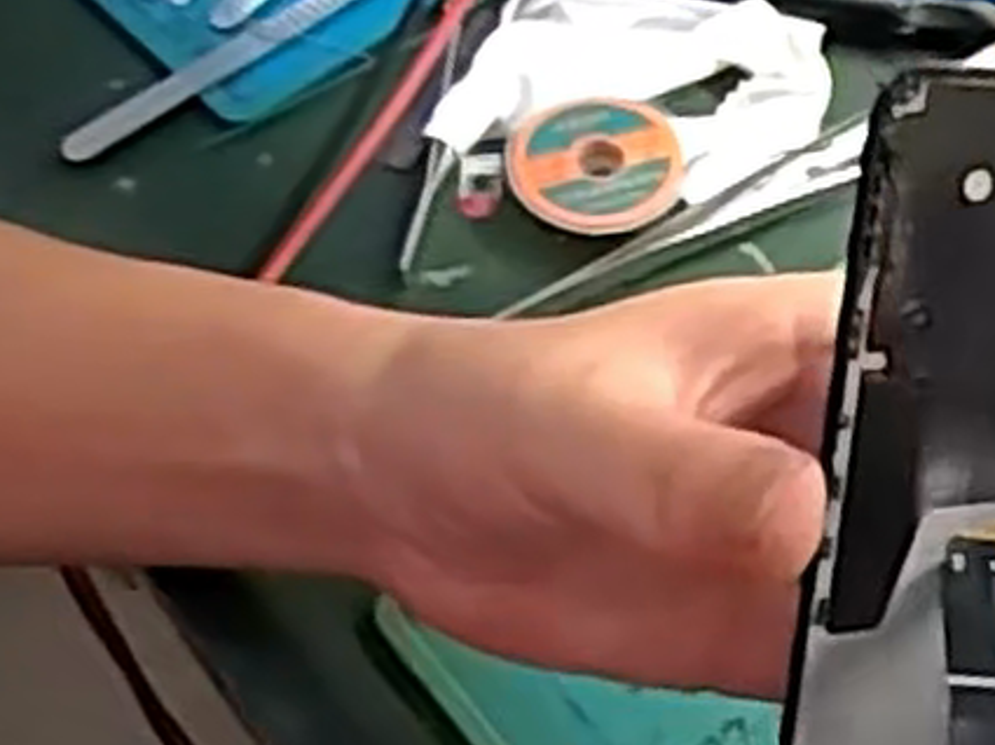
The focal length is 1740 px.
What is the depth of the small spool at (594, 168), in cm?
43.6
